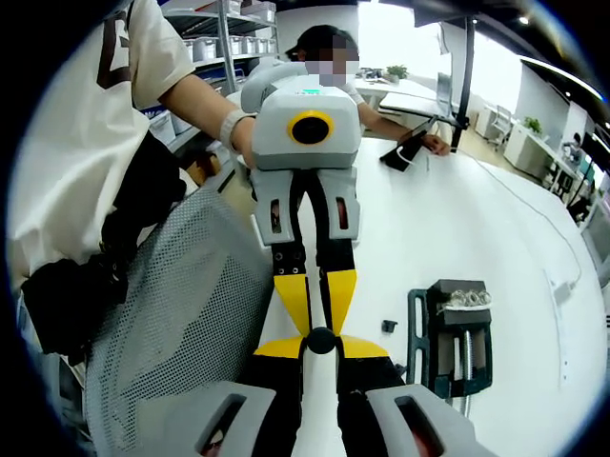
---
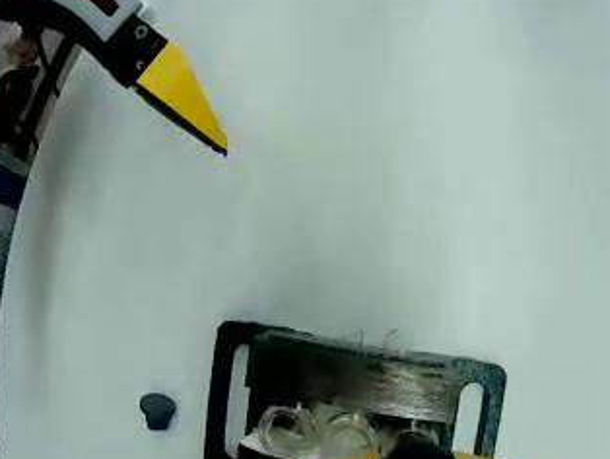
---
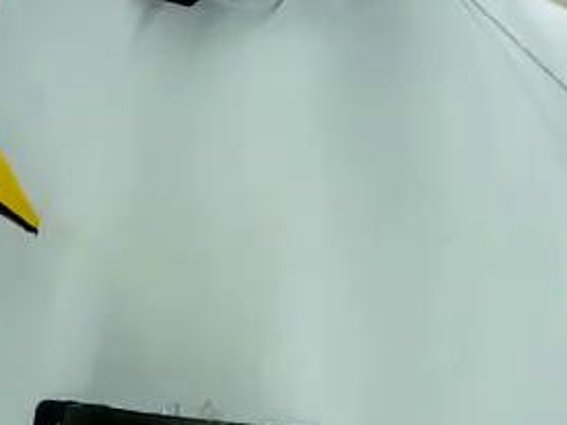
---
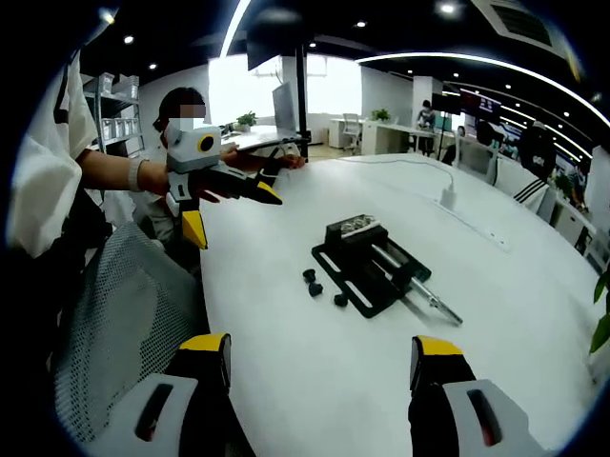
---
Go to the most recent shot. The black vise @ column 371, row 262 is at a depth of 28 cm.
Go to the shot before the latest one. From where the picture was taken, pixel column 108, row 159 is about 25 cm away.
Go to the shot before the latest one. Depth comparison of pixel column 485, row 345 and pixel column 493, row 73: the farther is pixel column 493, row 73.
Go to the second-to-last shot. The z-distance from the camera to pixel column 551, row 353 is 22 cm.
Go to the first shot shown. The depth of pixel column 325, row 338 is 11 cm.
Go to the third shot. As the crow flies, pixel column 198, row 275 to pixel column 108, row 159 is 10 cm.
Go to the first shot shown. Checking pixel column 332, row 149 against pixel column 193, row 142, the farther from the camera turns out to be pixel column 193, row 142.
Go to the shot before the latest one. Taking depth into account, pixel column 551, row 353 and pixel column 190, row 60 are 30 cm apart.
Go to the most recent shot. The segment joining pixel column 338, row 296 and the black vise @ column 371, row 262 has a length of 7 cm.
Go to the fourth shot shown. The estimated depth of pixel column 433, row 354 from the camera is 7 cm.
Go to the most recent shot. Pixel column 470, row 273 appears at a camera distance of 27 cm.
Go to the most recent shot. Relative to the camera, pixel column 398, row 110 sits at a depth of 443 cm.
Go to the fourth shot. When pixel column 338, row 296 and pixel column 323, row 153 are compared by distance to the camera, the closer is pixel column 338, row 296.
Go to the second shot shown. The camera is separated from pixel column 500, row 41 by 21 cm.
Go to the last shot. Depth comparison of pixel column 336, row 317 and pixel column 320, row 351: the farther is pixel column 336, row 317.
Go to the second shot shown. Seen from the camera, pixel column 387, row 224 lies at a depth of 20 cm.
